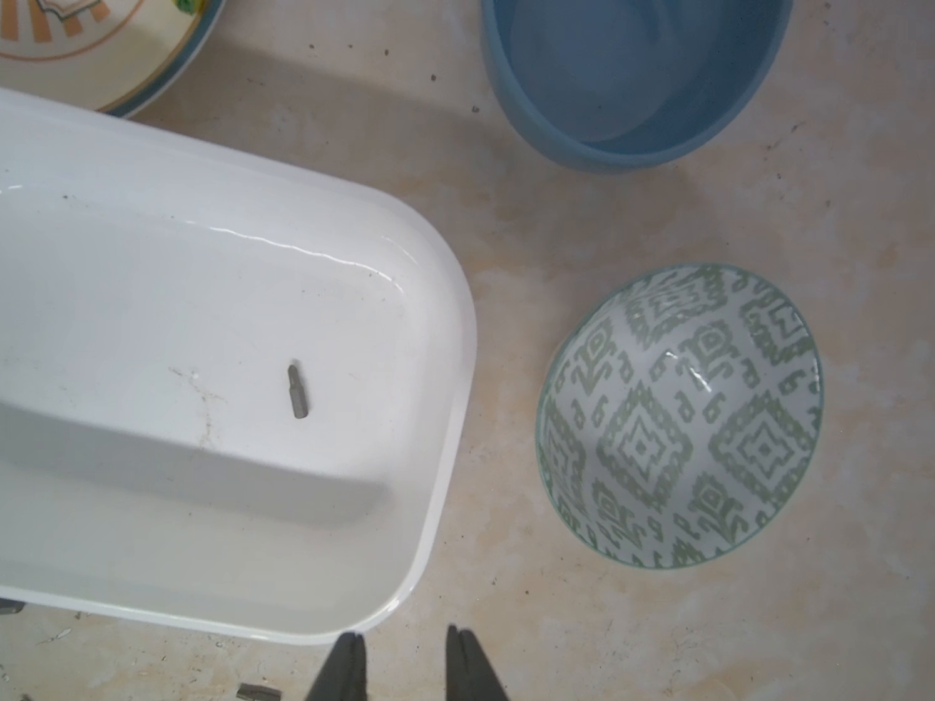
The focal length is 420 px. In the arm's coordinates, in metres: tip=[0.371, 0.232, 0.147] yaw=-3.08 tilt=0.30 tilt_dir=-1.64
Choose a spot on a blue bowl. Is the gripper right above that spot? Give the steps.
Blue bowl: pixel (633, 71)
Where the gripper would land: (410, 459)
Error right in the picture ≈ 0.102 m
Error up in the picture ≈ 0.172 m
Picture right, in the arm's axes = (cos(yaw), sin(yaw)) = (cos(-3.08), sin(-3.08)) = (-0.998, -0.062)
Picture up, in the arm's axes = (-sin(yaw), cos(yaw)) = (0.062, -0.998)
Move = error right * picture right + error up * picture up = 0.102 * (-0.998, -0.062) + 0.172 * (0.062, -0.998) = (-0.091, -0.178) m
Target = tip + move = (0.371, 0.232) + (-0.091, -0.178) = (0.280, 0.054) m
Distance to move = sqrt((-0.091)^2 + (-0.178)^2) = 0.200 m
Lined up (within 0.02 m)? 0.200 >= 0.02, so no
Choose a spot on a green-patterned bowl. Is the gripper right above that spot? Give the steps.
Green-patterned bowl: pixel (681, 415)
Where the gripper would land: (410, 459)
Error right in the picture ≈ 0.138 m
Error up in the picture ≈ 0.023 m
Picture right, in the arm's axes = (cos(yaw), sin(yaw)) = (cos(-3.08), sin(-3.08)) = (-0.998, -0.062)
Picture up, in the arm's axes = (-sin(yaw), cos(yaw)) = (0.062, -0.998)
Move = error right * picture right + error up * picture up = 0.138 * (-0.998, -0.062) + 0.023 * (0.062, -0.998) = (-0.136, -0.032) m
Target = tip + move = (0.371, 0.232) + (-0.136, -0.032) = (0.235, 0.200) m
Distance to move = sqrt((-0.136)^2 + (-0.032)^2) = 0.140 m
Lined up (within 0.02 m)? 0.140 >= 0.02, so no
